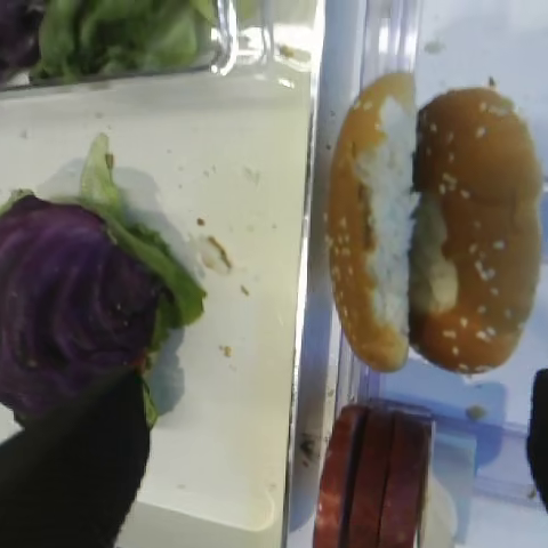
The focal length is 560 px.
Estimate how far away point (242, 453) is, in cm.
28.0
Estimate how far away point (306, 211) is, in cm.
24.3
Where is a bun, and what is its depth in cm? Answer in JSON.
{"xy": [478, 179], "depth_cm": 14.9}
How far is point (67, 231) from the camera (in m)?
0.231
